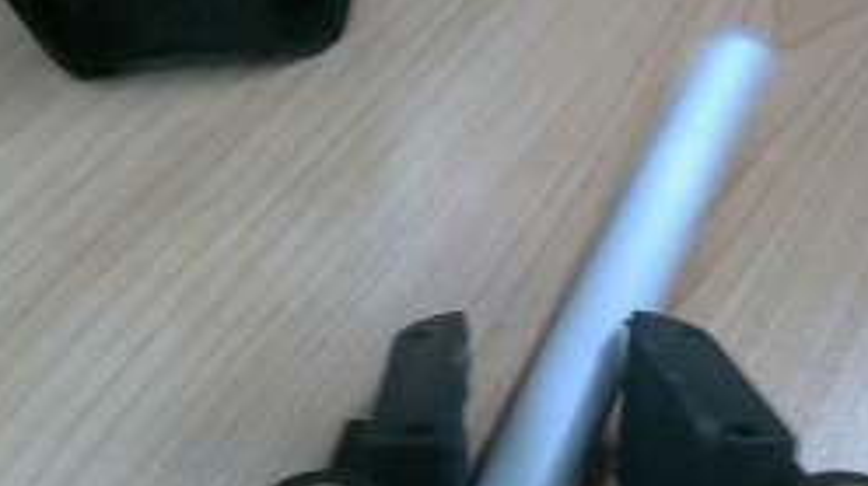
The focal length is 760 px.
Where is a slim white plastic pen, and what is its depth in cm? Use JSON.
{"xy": [621, 288], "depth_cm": 10.2}
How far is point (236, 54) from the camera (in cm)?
14.8
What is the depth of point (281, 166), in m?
0.14
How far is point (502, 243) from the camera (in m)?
0.13
